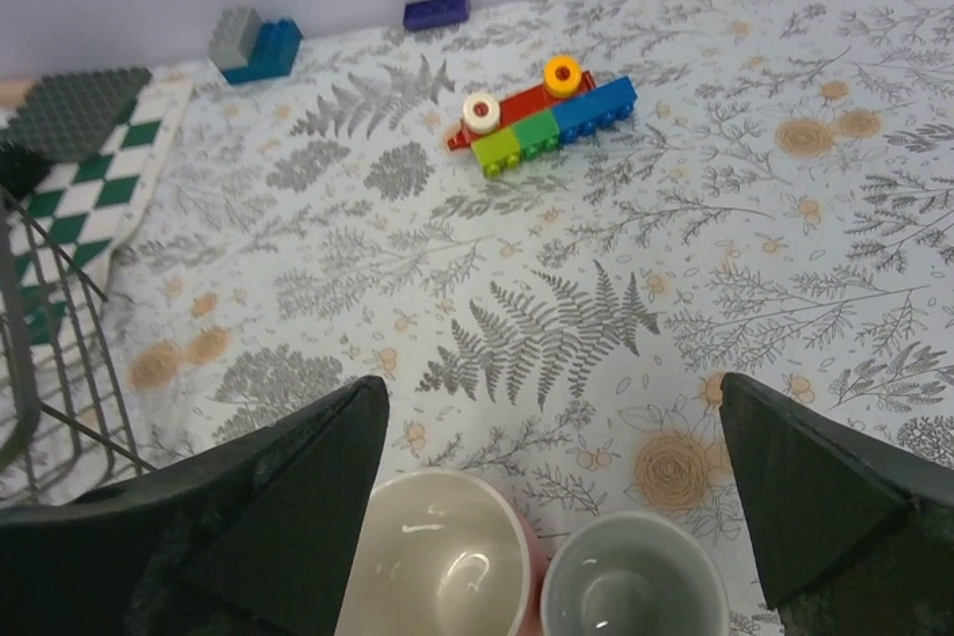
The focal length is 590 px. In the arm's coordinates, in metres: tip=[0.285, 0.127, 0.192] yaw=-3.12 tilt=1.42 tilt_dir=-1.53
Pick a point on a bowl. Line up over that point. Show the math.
Bowl: at (631, 585)
Going straight down, the gripper lands at: (616, 534)
Offset right in the image ≈ 0.006 m
Offset up in the image ≈ -0.025 m
Image right, in the arm's axes = (cos(yaw), sin(yaw)) = (cos(-3.12), sin(-3.12)) = (-1.000, -0.022)
Image up, in the arm's axes = (-sin(yaw), cos(yaw)) = (0.022, -1.000)
Move = offset right × image right + offset up × image up = 0.006 × (-1.000, -0.022) + (-0.025) × (0.022, -1.000) = (-0.007, 0.025) m
New position = tip + move = (0.285, 0.127) + (-0.007, 0.025) = (0.278, 0.152) m
Distance to move = √((-0.007)² + 0.025²) = 0.026 m
Lined up already (within 0.02 m)? 0.026 ≥ 0.02, so no
